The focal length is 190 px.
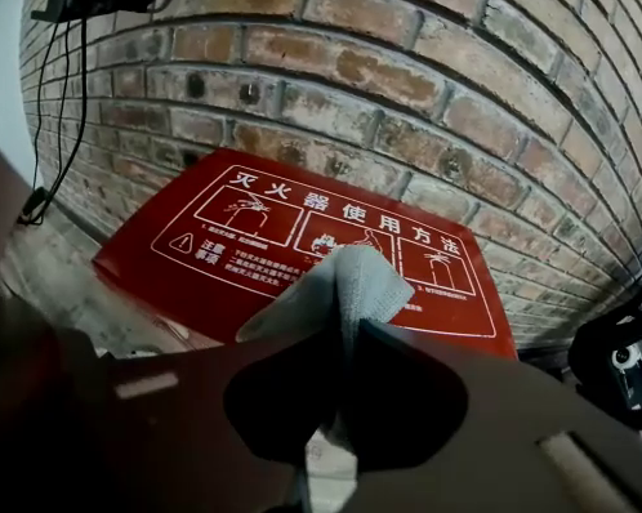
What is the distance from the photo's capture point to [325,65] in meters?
0.150

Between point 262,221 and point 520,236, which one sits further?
point 520,236

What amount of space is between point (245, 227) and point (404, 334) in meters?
0.135

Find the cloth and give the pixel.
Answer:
(342, 285)

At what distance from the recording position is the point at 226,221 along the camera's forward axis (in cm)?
15.3

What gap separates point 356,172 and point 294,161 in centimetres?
8.4

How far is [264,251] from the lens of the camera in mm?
144

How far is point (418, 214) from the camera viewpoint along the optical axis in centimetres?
21.4

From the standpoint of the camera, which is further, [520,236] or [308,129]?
[520,236]

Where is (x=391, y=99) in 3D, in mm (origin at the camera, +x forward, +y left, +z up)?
(161, -72, 170)

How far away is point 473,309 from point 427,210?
6.23 inches

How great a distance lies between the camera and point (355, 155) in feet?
0.712

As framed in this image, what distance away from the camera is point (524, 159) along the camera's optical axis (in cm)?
15.2

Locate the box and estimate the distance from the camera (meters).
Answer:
(219,242), 0.141 meters

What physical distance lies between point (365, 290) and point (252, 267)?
0.260ft

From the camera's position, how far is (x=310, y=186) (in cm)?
20.2

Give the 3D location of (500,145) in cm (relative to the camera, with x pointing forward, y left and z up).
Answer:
(15.3, -22.0, 13.4)

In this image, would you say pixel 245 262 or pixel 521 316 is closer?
pixel 245 262

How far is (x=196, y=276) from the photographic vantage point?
0.401 feet
